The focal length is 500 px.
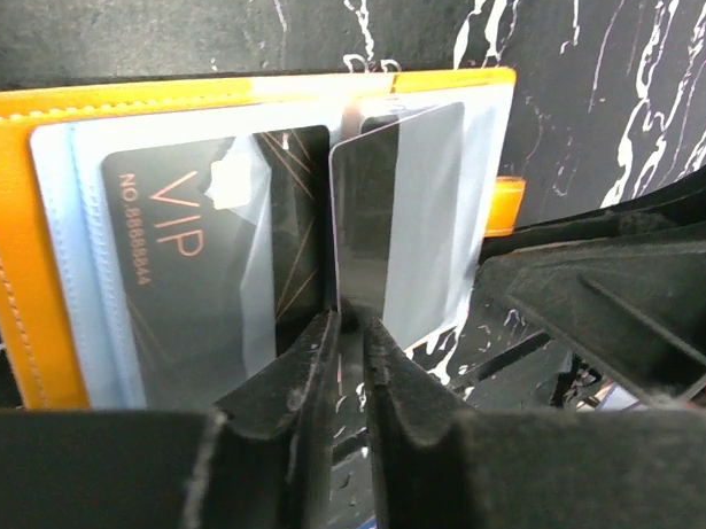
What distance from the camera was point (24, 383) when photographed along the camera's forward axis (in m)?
0.105

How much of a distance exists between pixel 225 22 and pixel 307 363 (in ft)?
0.242

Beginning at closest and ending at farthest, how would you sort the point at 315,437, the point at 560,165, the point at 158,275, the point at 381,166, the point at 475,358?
the point at 315,437
the point at 158,275
the point at 381,166
the point at 560,165
the point at 475,358

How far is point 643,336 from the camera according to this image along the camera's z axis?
0.173 metres

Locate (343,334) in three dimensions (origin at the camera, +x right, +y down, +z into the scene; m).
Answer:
(-0.003, 0.022, 0.155)

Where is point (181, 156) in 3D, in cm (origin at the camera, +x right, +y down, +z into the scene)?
(-3.6, -2.3, 10.5)

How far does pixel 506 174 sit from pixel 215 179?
128 mm

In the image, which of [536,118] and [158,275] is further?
[536,118]

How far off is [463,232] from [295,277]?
0.068m

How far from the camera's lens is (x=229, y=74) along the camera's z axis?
110 millimetres

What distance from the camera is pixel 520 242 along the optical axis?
0.196 meters

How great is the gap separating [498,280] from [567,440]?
0.153m

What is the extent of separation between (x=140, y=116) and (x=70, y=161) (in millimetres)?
16

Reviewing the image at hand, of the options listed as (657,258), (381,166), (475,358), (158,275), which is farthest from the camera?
(475,358)

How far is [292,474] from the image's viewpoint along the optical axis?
0.061 metres

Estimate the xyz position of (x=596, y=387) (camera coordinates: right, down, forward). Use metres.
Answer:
(0.194, 0.098, 0.391)

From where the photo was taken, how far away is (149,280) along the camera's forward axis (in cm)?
11.1

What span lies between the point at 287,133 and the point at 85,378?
0.238ft

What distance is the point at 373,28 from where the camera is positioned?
0.129m

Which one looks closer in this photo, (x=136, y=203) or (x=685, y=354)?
(x=136, y=203)

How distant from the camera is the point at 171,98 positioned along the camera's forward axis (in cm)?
10.2

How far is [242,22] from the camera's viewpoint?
10.7cm

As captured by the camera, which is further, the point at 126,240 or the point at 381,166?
the point at 381,166
